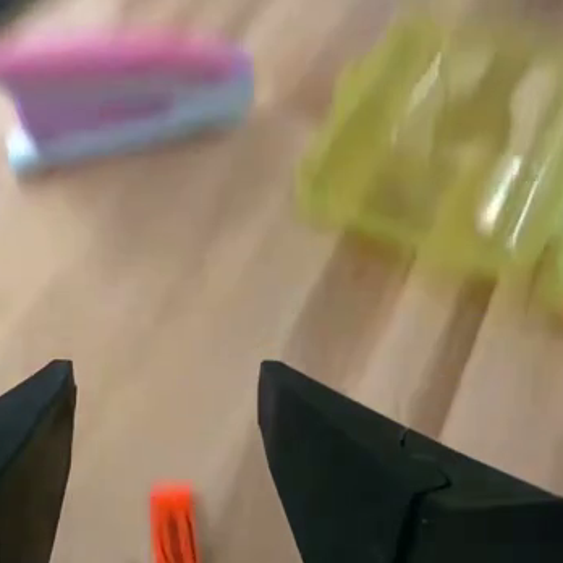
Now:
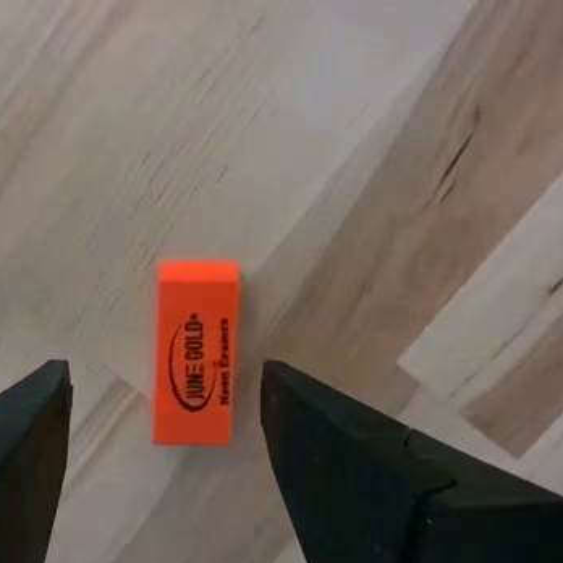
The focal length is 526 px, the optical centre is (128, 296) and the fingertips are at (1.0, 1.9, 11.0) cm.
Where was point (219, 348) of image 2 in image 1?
[188, 538]
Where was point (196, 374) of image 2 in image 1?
[177, 553]
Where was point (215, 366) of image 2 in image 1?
[187, 550]
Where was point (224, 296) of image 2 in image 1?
[186, 503]
